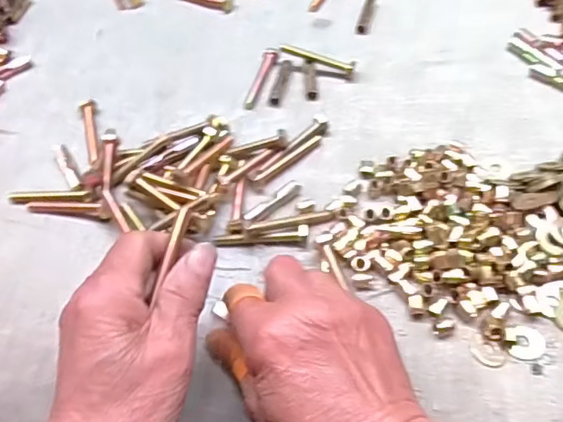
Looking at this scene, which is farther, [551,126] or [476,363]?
[551,126]

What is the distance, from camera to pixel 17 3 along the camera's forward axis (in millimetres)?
543

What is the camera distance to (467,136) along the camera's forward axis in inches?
15.78

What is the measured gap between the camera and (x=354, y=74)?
0.43 m

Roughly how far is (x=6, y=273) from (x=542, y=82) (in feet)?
1.41

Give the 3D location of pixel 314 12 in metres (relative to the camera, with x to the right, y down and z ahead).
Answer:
(0.031, -0.187, 0.490)

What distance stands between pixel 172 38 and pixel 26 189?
0.20 m

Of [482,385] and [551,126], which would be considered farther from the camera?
[551,126]

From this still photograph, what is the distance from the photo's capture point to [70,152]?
1.334 ft

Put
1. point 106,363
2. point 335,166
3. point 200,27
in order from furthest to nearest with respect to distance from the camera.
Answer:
point 200,27, point 335,166, point 106,363

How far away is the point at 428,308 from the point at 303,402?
114mm

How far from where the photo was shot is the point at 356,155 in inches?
15.54

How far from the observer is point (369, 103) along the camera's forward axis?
0.42m

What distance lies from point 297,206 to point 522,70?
0.739ft

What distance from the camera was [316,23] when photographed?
19.04 inches

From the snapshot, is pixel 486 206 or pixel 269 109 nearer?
pixel 486 206

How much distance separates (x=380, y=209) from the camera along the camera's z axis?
357mm

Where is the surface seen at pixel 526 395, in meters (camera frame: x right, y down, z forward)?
(0.137, 0.103, 0.292)

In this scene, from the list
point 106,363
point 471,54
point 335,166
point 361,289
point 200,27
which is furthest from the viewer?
point 200,27

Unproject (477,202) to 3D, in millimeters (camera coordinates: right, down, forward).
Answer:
(132, -6, 350)

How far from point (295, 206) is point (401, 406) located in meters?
0.16

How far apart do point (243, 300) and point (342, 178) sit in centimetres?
14.2

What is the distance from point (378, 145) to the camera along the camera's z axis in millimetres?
399
